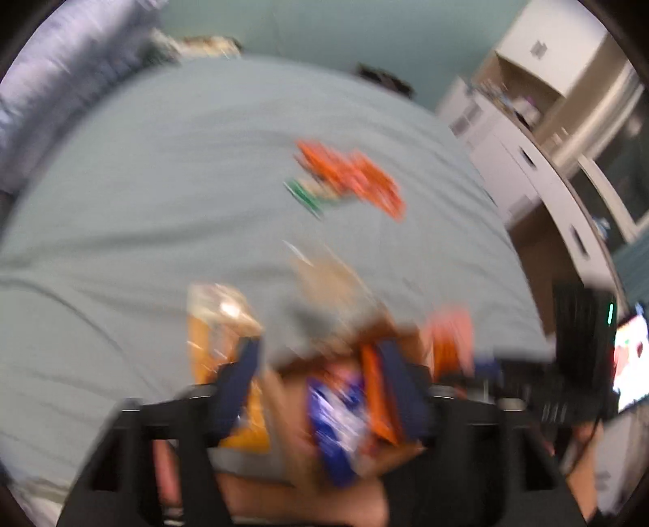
How far apart, point to point, are point <295, 110> and point <153, 212>, in millimetres? -> Around 396 millimeters, point to point.
At what distance from the camera does point <139, 196> appear, in millimetres? -> Roughly 260 millimeters.
Quick one: depth of point <153, 212>, in millimetres? -> Depth: 258 millimeters.
Is point <126, 384> or point <295, 110> the nearer one? -> Should be point <126, 384>.
Depth reading at point <281, 225>, in millimetres? -> It's roughly 315 millimeters from the lens.
